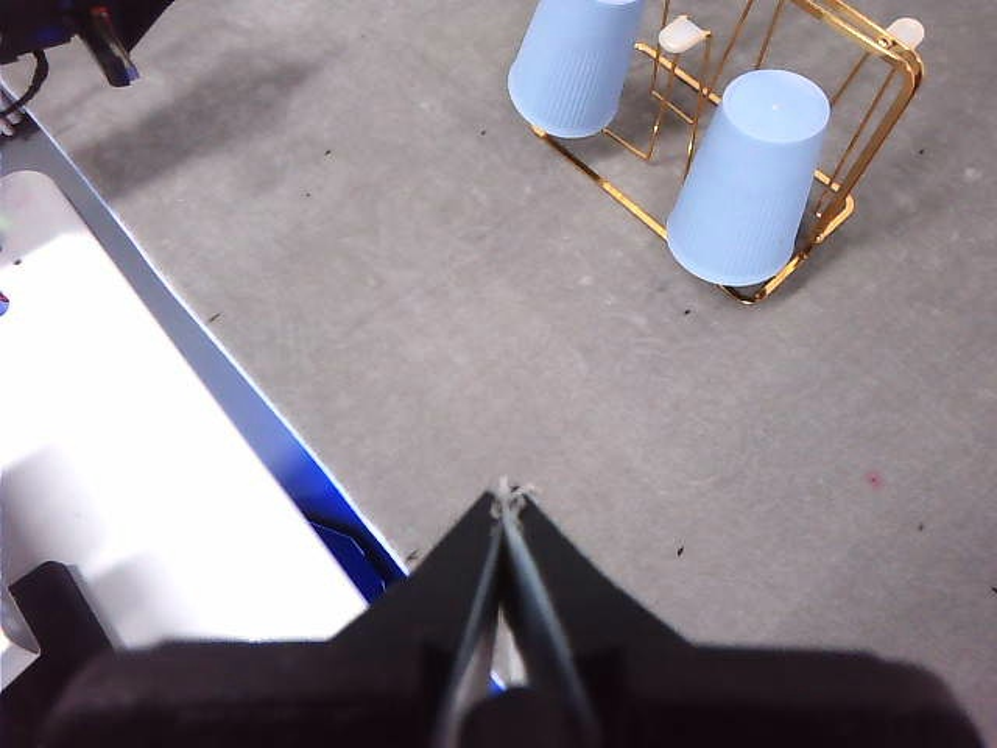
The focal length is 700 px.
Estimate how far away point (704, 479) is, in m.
0.442
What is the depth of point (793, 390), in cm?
46.5
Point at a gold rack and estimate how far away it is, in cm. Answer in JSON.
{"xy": [874, 42], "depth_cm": 36.9}
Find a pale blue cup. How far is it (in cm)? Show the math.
Pixel: (736, 217)
Endpoints: (696, 153), (806, 201)
Apparent span = sqrt((806 - 696)^2 + (201 - 153)^2) = 120 px
Actual span: about 6.7 cm
Depth = focal length * actual span / apparent span = 700 * 6.7 / 120 = 39.1 cm
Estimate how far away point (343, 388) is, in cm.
46.5
